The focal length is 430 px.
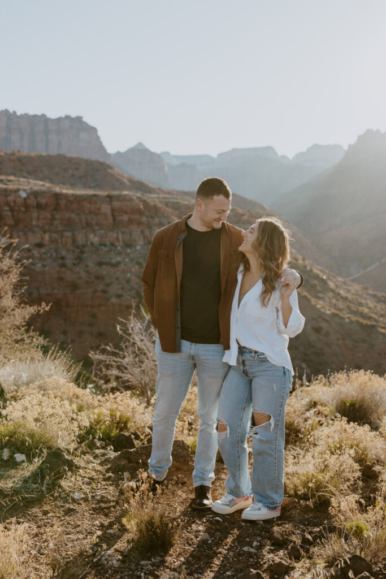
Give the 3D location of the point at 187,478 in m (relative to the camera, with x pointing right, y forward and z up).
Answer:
(-0.05, 3.60, -1.57)

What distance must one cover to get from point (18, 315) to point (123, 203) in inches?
994

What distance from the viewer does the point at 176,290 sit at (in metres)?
3.13

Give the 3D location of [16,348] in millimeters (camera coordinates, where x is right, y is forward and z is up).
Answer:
(-2869, 7016, -961)

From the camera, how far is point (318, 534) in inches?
105

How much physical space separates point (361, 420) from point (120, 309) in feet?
69.7

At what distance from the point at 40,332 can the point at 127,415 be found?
2081 cm

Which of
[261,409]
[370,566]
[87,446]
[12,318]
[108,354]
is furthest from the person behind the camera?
[108,354]

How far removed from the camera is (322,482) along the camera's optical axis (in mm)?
3137

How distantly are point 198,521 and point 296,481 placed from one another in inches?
32.4

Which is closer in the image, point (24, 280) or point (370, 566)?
point (370, 566)

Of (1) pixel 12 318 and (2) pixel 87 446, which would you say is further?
(1) pixel 12 318

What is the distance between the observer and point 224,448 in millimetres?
2908

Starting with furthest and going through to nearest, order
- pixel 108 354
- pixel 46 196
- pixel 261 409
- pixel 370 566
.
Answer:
pixel 46 196 > pixel 108 354 > pixel 261 409 > pixel 370 566

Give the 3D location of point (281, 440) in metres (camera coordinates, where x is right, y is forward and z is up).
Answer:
(0.59, 2.87, -1.01)

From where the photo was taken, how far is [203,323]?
3086 millimetres

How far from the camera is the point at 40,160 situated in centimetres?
4938

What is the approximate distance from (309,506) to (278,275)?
66.3 inches

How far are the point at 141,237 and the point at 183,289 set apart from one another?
1101 inches

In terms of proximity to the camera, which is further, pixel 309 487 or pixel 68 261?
pixel 68 261

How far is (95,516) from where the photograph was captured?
9.64 ft

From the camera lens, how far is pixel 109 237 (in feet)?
98.0

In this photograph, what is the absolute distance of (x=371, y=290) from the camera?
145ft
